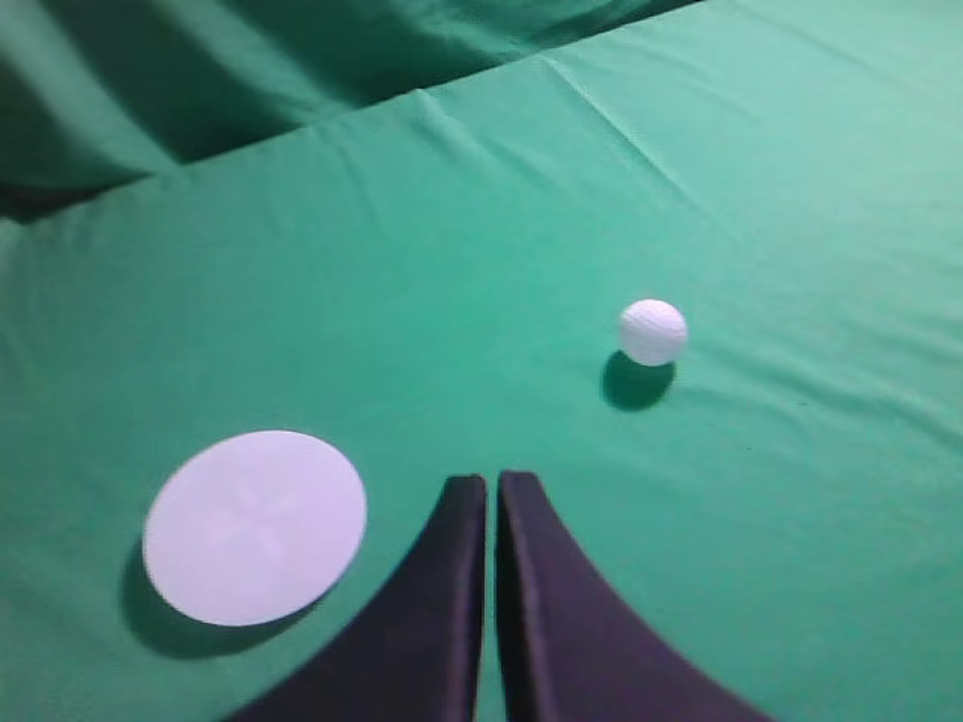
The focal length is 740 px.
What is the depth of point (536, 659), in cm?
6.9
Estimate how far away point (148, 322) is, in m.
0.551
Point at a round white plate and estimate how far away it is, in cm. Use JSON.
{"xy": [256, 525], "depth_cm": 40.8}
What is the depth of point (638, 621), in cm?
7.8
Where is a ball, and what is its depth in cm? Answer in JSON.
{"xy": [653, 331], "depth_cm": 42.7}
